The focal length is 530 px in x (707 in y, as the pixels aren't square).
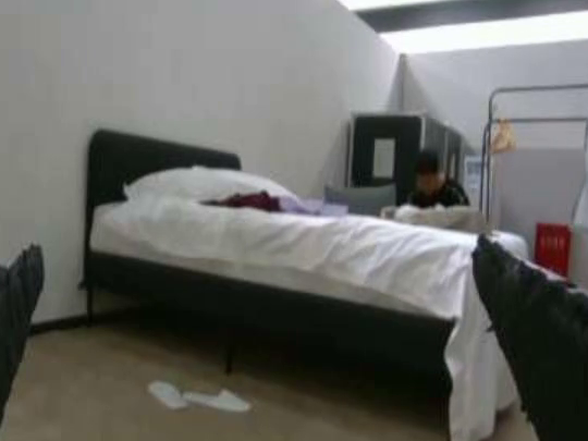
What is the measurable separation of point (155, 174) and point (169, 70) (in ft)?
2.074

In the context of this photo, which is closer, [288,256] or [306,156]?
[288,256]

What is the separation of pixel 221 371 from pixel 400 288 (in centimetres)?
85.4

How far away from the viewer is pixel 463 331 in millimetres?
1782

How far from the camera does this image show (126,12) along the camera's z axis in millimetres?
2926

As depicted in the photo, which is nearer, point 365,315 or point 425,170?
point 365,315

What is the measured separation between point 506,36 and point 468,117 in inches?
31.92

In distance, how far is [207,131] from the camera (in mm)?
3621

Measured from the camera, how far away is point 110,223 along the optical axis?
8.579 ft

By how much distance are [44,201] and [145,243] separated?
1.794ft

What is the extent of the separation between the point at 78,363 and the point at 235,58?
7.221 ft

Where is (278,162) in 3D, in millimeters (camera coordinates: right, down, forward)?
(-146, -357, 4492)

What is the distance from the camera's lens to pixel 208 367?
2349mm

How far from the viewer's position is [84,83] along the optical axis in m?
2.684

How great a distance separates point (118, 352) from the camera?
239.2 cm

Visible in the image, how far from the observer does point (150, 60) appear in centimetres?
311.1

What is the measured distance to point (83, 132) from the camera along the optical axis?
269.6 cm

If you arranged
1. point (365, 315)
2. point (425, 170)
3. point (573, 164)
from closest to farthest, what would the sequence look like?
1. point (365, 315)
2. point (425, 170)
3. point (573, 164)

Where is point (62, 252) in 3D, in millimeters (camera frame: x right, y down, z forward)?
(-1197, 119, 2610)

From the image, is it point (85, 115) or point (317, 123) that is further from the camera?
point (317, 123)

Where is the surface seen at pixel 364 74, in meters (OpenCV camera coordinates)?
(0.729, -1.173, 5.988)

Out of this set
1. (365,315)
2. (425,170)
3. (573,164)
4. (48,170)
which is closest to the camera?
(365,315)

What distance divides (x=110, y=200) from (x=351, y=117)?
11.207ft
